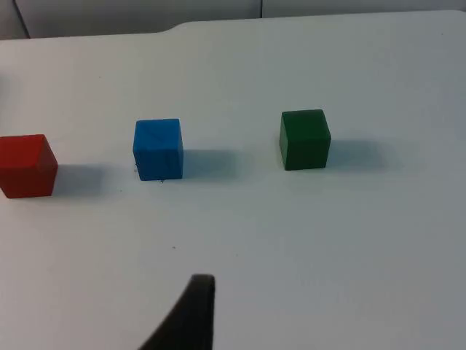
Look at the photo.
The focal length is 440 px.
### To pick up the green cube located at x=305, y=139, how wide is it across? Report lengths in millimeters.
62 millimeters, roughly.

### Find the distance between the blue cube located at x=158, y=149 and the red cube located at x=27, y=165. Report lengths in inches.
Roughly 5.4 inches in a straight line.

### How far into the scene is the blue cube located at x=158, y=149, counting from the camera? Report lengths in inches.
Roughly 18.9 inches.

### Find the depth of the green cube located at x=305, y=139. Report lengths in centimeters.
It's about 48.9 centimeters away.

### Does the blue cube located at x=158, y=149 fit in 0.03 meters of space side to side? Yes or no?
no

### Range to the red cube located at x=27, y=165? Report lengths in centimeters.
Approximately 46.8 centimeters.

